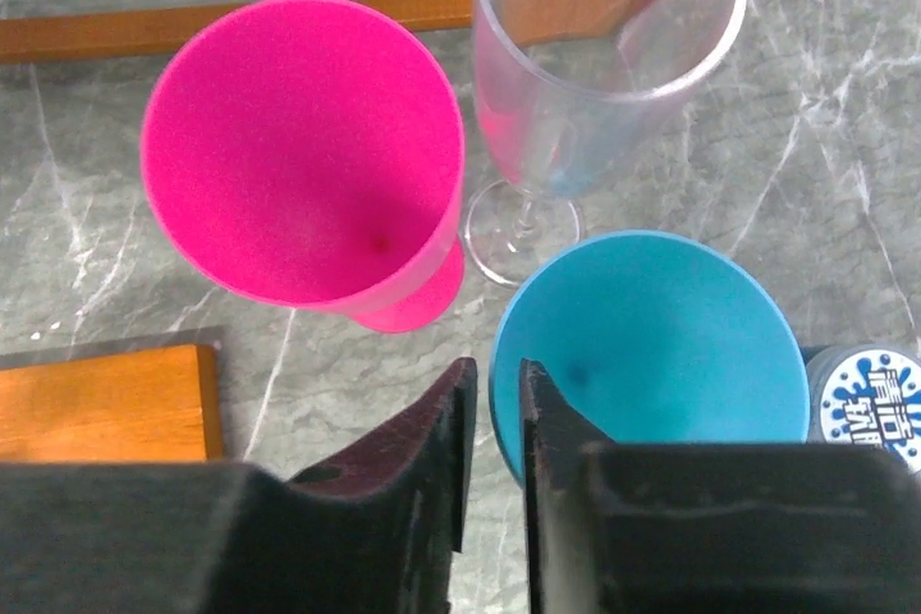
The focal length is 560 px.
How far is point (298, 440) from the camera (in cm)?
29.1
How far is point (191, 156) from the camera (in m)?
0.15
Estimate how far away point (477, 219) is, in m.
0.31
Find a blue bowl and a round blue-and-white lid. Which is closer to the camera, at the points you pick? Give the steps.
Blue bowl: pixel (654, 329), depth ≈ 17.0 cm
Round blue-and-white lid: pixel (880, 402), depth ≈ 24.4 cm
Comparison: 17.0 < 24.4
Closer: blue bowl
